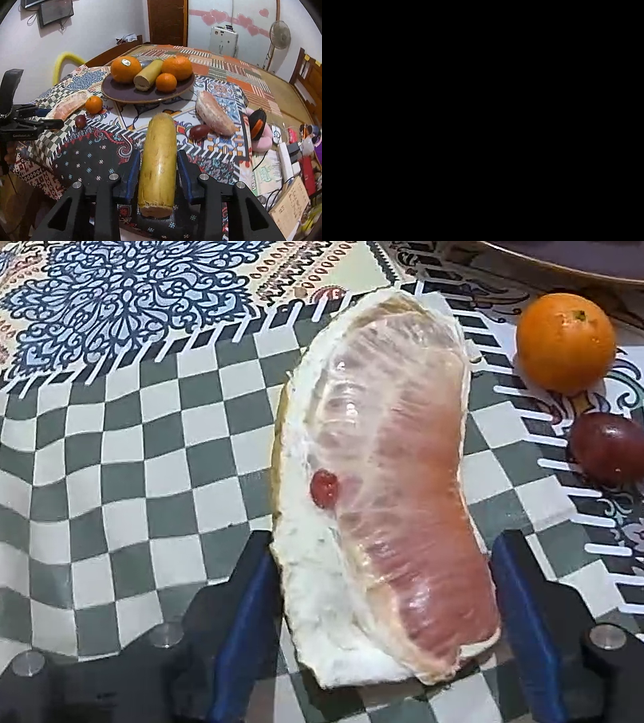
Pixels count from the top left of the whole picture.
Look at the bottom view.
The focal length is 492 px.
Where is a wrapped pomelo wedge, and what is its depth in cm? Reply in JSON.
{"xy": [390, 486], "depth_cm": 11.5}
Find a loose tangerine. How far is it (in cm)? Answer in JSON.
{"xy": [566, 343], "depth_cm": 14.3}
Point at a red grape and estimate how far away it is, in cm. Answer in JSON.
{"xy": [614, 448], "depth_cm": 13.1}
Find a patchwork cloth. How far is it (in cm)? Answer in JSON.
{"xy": [135, 279], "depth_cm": 19.5}
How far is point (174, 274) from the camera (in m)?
0.196
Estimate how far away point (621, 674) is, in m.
0.064
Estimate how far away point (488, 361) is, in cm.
16.8
